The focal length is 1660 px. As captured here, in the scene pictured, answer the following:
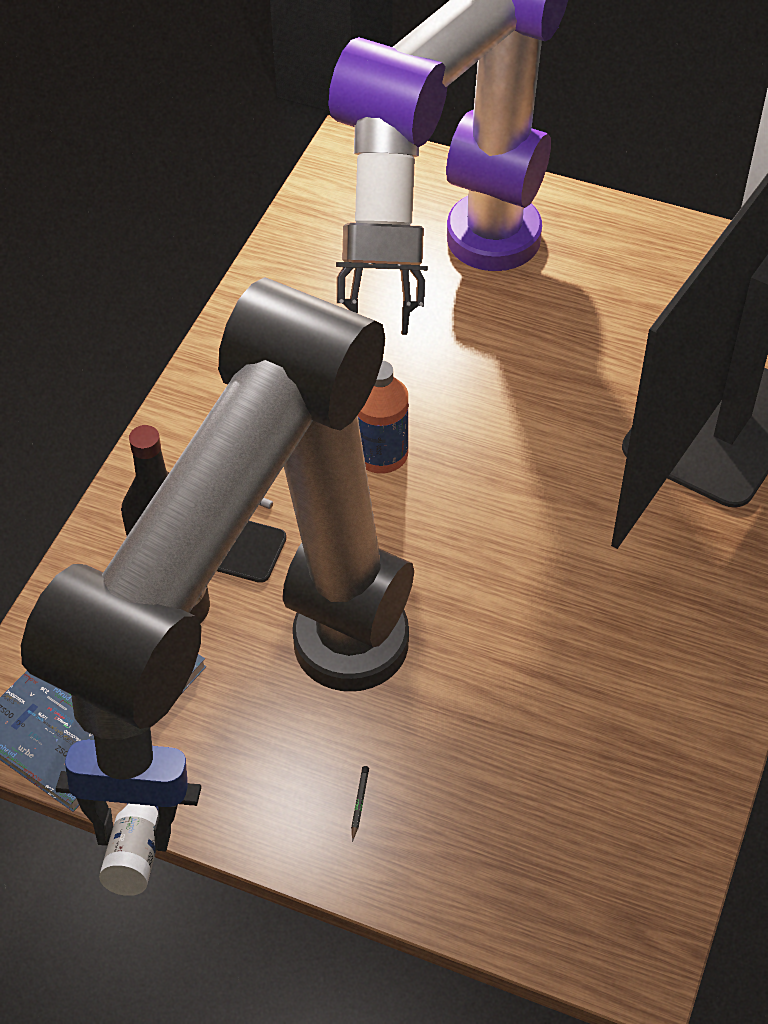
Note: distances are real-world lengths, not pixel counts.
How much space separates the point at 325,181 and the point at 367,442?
0.521 metres

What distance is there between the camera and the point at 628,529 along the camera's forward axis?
72.45 inches

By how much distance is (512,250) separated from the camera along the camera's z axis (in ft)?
7.132

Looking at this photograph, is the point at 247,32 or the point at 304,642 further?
the point at 247,32

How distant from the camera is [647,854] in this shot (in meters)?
1.694

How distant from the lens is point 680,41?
394.2cm

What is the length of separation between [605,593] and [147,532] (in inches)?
28.64

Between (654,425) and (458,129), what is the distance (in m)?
0.570

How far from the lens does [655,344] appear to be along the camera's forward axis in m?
1.574

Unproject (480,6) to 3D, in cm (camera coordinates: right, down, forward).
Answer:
(11.0, -57.6, 188.7)

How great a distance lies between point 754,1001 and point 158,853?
47.78 inches

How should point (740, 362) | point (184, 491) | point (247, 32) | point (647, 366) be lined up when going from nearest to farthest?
point (184, 491)
point (647, 366)
point (740, 362)
point (247, 32)

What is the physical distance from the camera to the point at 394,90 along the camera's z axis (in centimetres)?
183.7

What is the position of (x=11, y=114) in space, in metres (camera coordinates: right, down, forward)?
(-0.854, -0.911, 3.799)

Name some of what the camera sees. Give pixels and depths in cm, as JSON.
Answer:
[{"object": "bottle", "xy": [385, 423], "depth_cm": 192.1}]

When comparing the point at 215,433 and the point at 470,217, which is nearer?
the point at 215,433

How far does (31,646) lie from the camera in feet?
4.237

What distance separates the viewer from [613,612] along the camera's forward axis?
187.2 centimetres
